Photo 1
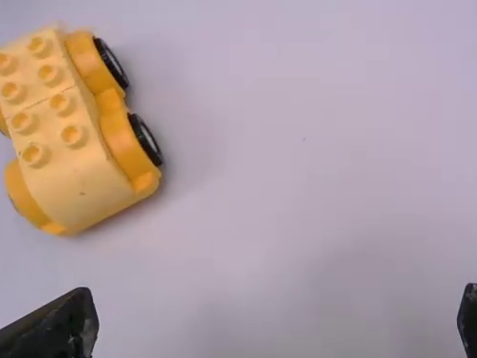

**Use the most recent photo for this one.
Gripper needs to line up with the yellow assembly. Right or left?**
Left.

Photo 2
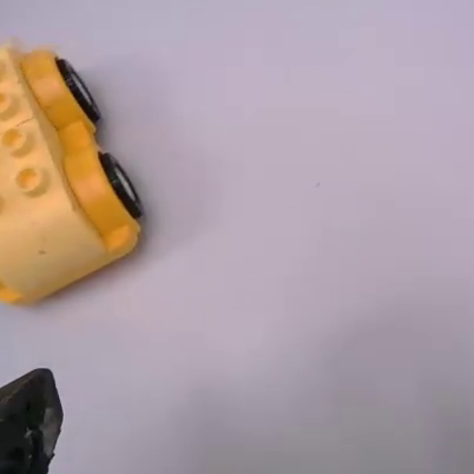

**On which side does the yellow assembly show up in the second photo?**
Left.

